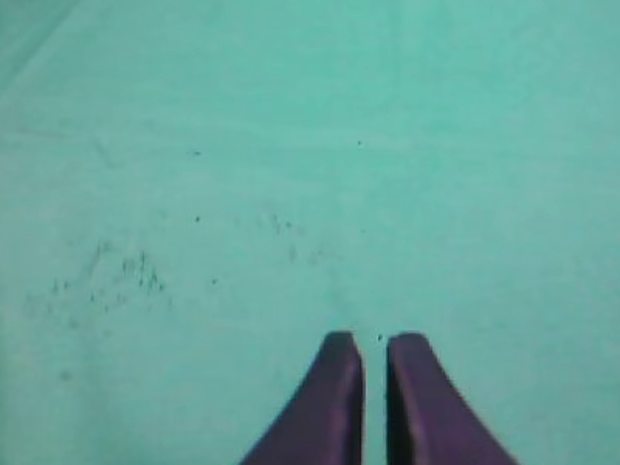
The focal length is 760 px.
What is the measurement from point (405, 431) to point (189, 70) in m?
0.404

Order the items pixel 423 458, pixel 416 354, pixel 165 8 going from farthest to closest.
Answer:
pixel 165 8, pixel 416 354, pixel 423 458

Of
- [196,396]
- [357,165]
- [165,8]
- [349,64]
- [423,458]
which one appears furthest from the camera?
[165,8]

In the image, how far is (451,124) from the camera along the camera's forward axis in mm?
394

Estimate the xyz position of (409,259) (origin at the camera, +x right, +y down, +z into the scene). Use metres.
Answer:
(0.043, 0.012, 0.325)

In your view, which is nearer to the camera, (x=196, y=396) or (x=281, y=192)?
(x=196, y=396)

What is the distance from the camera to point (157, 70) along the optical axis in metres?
0.469

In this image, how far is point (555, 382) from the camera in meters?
0.272

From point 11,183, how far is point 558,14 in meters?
0.337

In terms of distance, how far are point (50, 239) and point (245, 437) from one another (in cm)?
14.7

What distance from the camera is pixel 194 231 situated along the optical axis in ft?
1.162

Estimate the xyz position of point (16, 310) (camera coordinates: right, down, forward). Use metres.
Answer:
(-0.119, 0.031, 0.329)

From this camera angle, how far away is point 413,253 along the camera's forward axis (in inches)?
12.87

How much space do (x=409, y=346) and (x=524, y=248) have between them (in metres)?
0.225

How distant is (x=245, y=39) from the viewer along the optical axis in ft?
1.599

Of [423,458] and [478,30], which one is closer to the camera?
[423,458]

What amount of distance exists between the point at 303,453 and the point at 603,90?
371 mm

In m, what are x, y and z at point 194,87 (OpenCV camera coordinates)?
(-0.068, -0.085, 0.449)

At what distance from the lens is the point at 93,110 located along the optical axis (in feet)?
1.447

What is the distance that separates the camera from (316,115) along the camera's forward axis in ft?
1.361

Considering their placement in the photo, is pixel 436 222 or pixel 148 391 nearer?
pixel 148 391

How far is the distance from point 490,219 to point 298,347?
107 millimetres

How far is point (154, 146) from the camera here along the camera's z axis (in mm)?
408
